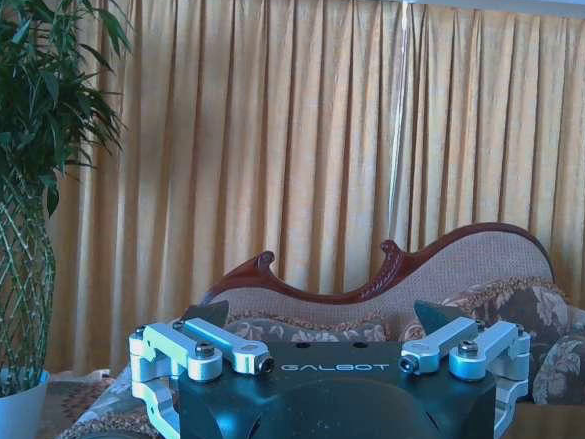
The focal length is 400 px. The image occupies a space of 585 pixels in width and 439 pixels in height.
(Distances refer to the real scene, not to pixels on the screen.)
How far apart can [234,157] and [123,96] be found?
0.708m

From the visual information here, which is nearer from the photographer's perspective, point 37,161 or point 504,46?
point 37,161

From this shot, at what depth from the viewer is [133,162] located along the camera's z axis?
7.408ft

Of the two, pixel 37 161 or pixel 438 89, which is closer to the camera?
pixel 37 161

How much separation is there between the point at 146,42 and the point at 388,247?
1.755m

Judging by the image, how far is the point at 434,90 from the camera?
92.23 inches

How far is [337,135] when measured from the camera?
2297 millimetres

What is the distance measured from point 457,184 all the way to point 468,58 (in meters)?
0.772

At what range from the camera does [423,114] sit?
2339 millimetres

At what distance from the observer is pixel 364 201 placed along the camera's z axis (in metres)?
2.293

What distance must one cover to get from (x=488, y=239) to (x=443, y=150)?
0.769 metres

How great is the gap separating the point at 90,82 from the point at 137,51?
1.028 ft

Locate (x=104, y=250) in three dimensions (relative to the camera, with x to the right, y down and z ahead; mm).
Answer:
(-1072, 176, 2265)

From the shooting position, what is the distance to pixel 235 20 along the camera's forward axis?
7.400 feet

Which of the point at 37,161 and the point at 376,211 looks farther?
the point at 376,211

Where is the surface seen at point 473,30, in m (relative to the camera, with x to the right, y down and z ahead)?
(1.105, -1.156, 2.354)

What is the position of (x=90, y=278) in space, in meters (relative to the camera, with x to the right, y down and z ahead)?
(-1.141, 0.333, 2.246)

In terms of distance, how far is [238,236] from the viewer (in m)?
2.305

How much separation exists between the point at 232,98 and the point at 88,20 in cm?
88.8

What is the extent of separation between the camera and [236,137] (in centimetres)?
228.5

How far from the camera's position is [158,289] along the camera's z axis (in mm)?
2324
